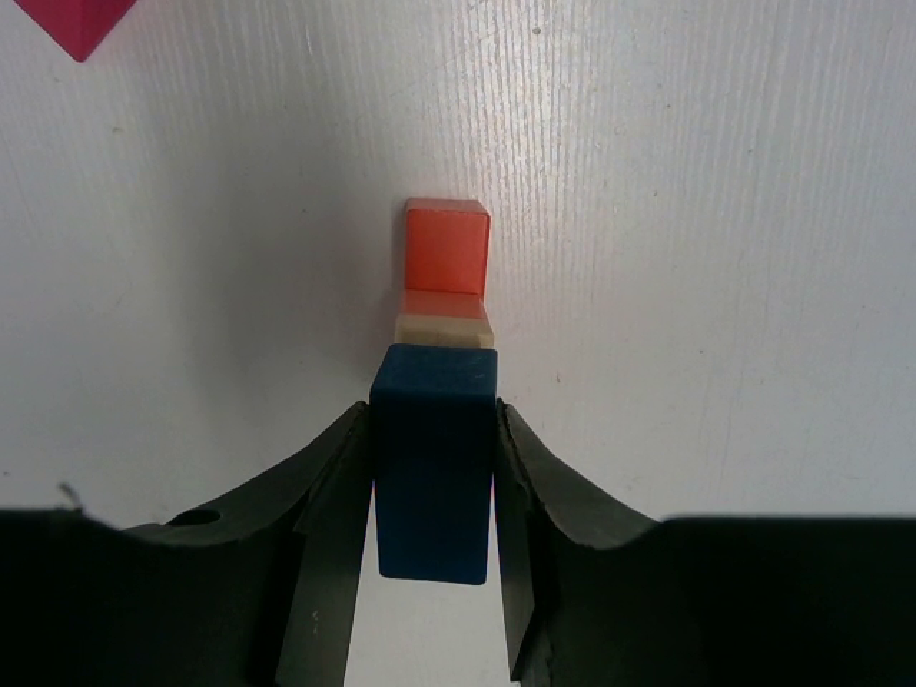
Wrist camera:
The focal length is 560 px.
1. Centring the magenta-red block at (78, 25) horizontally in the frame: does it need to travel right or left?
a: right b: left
a
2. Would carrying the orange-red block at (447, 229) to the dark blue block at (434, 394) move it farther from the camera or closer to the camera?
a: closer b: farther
a
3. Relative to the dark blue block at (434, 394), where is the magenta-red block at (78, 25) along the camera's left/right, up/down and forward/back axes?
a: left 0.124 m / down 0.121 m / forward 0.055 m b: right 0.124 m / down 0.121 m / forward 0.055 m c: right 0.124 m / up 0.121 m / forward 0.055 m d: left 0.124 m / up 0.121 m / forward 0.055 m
d
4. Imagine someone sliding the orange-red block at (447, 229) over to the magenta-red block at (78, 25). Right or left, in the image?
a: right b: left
b
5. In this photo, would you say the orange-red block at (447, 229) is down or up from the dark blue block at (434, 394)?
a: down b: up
b
